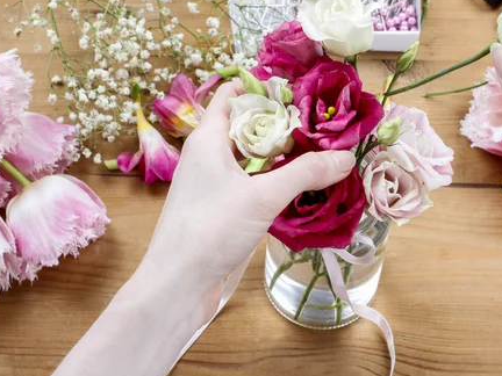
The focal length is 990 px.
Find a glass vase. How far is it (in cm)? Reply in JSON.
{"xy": [314, 284], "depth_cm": 67.6}
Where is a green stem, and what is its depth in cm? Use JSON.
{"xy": [442, 72], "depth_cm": 55.4}
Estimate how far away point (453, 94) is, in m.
0.795
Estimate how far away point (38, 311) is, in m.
0.723
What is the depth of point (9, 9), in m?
0.827
